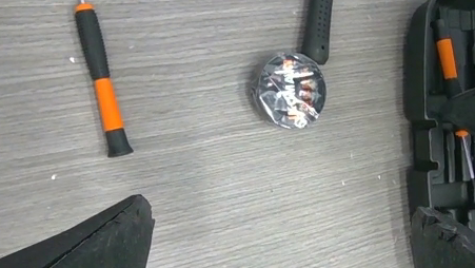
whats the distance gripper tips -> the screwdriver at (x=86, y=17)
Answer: roughly 8 inches
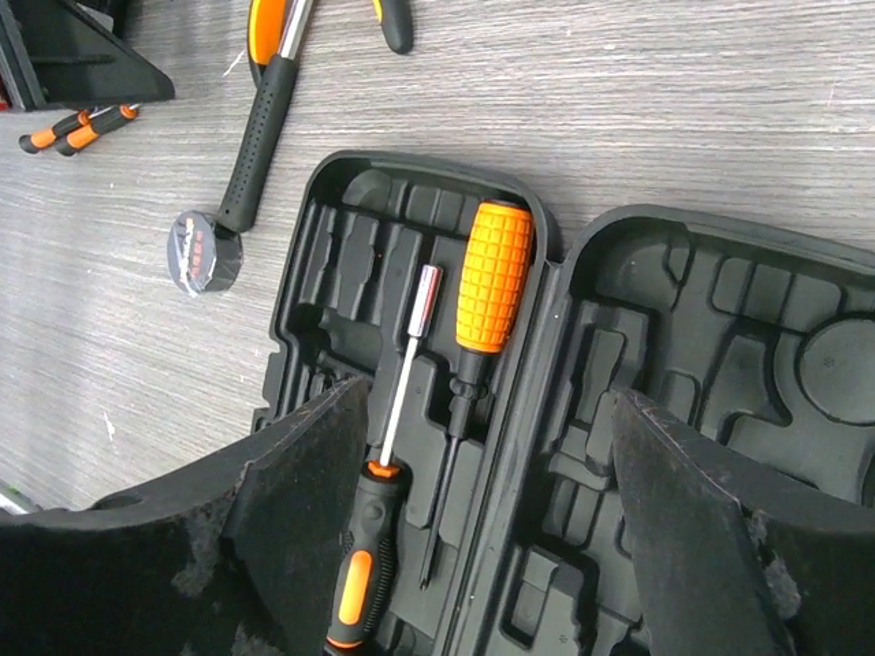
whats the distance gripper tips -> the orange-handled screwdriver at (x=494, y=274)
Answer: roughly 4 inches
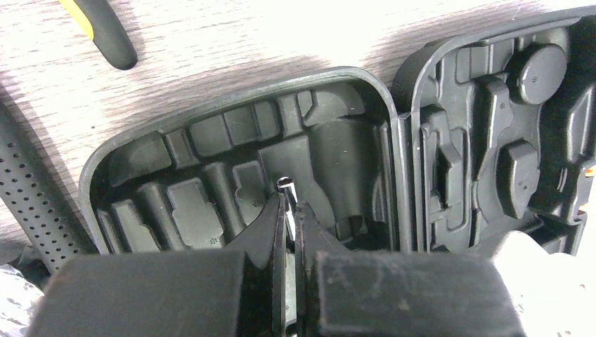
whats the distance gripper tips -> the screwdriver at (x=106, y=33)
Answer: roughly 4 inches
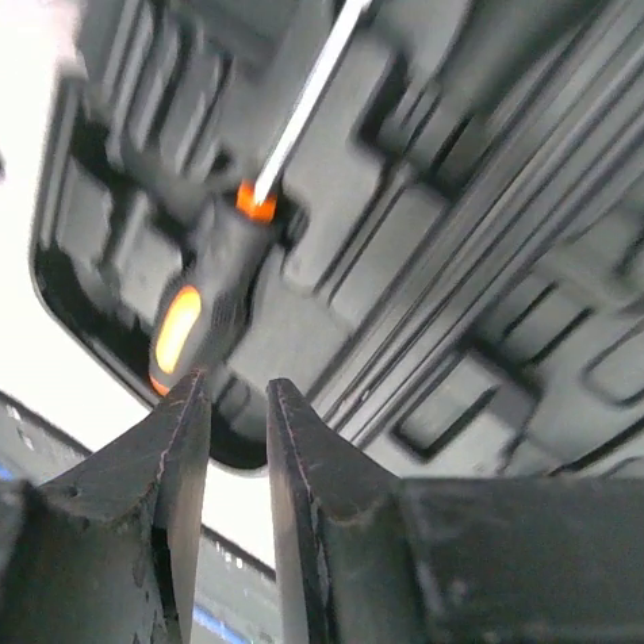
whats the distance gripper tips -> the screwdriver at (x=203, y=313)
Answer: roughly 3 inches
